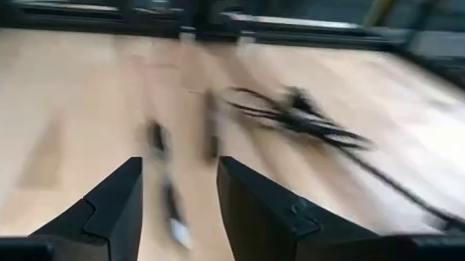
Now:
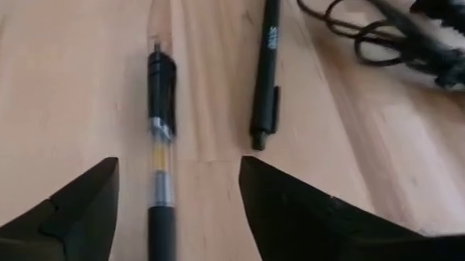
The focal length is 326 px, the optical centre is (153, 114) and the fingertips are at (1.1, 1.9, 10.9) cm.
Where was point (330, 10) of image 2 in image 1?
[241, 102]
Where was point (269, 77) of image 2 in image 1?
[214, 132]
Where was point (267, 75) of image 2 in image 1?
[212, 131]
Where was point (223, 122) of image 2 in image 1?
[192, 157]
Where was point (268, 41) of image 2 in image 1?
[211, 117]
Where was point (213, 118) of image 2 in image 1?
[187, 154]
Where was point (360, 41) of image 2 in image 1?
[259, 117]
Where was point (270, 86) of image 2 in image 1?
[215, 136]
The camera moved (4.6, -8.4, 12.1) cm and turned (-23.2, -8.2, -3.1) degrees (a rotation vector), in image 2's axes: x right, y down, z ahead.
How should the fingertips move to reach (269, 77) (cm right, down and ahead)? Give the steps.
In image 1: (214, 132)
Lens distortion: small
With the camera's turn undone = (214, 132) rotated by (23.2, 8.2, 3.1) degrees = (273, -2)
Parallax in y = -2 − 77 = -79 px
Pixels from centre = -2 − 114 = -116 px
Depth = (focal length × move down − pixels from centre × move ahead) ÷ parallax = (326 × (-8.4) − (-116) × 12.1) ÷ (-79) = (-2738.4 − (-1403.6)) ÷ (-79) = -1334.8 ÷ (-79) = 16.9 cm
Right of the camera = (x − centre x) × depth ÷ focal length = (269 − 153) × 16.9 ÷ 326 = 6.0 cm
Down from the camera = (y − centre y) × depth ÷ focal length = (77 − 114) × 16.9 ÷ 326 = -1.9 cm
Offset = (right, down, depth) − fingertips = (6.0, -1.9, 16.9) − (1.1, 1.9, 10.9) = (4.9, -3.8, 6.0) cm
Between the fingers? no
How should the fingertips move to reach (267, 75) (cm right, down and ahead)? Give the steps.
In image 1: (212, 131)
Lens distortion: small
With the camera's turn undone = (212, 131) rotated by (23.2, 8.2, 3.1) degrees = (271, -3)
Parallax in y = -3 − 75 = -78 px
Pixels from centre = -3 − 114 = -117 px
Depth = (focal length × move down − pixels from centre × move ahead) ÷ parallax = (326 × (-8.4) − (-117) × 12.1) ÷ (-78) = (-2738.4 − (-1415.7)) ÷ (-78) = -1322.7 ÷ (-78) = 17.0 cm
Right of the camera = (x − centre x) × depth ÷ focal length = (267 − 153) × 17.0 ÷ 326 = 5.9 cm
Down from the camera = (y − centre y) × depth ÷ focal length = (75 − 114) × 17.0 ÷ 326 = -2.0 cm
Offset = (right, down, depth) − fingertips = (5.9, -2.0, 17.0) − (1.1, 1.9, 10.9) = (4.8, -3.9, 6.1) cm
Between the fingers? no
